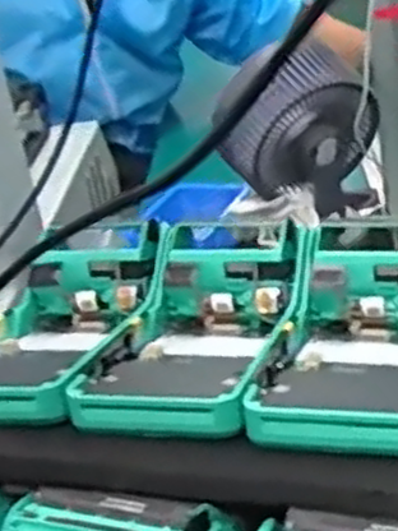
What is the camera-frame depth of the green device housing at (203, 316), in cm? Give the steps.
Opposite edges: (72, 424), (311, 234)
Physical size across the line of sight ≈ 14.3 cm
Size in the image = √((311 − 72)² + (424 − 234)²) = 305 px
Focal length ≈ 930 px
Distance from the camera = focal length × physical size ÷ size in the image = 930 × 14.3 ÷ 305 = 43.6 cm
